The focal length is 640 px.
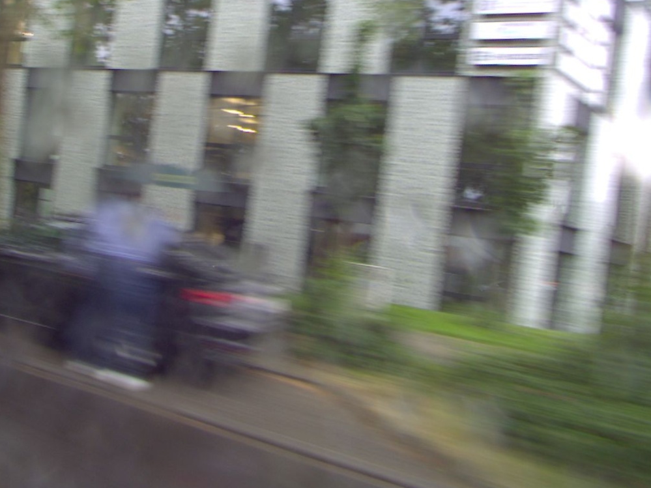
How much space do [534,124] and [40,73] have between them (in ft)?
58.4

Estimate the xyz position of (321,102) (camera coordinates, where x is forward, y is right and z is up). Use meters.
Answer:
(20.01, -0.19, 4.21)

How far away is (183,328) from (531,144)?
11.5 metres

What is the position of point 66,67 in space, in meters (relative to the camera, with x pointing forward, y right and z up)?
(23.11, -9.85, 6.51)

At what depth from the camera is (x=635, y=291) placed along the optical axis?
575 centimetres

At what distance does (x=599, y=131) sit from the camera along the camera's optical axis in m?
21.0

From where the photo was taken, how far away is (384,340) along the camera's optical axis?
7598mm

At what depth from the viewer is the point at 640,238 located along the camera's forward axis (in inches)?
261

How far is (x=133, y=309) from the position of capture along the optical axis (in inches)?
213

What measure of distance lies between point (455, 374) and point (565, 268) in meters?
15.3

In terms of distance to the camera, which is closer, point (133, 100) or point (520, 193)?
point (520, 193)

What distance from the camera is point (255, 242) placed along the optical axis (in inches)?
799

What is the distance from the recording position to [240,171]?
23581 millimetres

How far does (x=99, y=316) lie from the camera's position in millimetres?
5514

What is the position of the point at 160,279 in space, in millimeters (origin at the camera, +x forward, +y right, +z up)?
(5596, -1473, -307)

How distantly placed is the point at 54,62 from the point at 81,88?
68.4 inches

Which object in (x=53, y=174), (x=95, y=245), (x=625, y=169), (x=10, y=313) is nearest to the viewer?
(x=95, y=245)

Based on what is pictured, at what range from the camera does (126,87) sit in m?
22.0

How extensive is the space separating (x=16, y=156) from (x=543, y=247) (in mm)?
18677

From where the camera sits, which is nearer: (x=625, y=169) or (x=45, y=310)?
(x=45, y=310)

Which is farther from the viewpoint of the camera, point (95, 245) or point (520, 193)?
point (520, 193)

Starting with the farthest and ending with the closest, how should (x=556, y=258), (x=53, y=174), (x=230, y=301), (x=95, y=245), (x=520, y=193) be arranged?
(x=53, y=174) → (x=556, y=258) → (x=520, y=193) → (x=230, y=301) → (x=95, y=245)

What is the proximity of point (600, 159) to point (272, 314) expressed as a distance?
17.5m
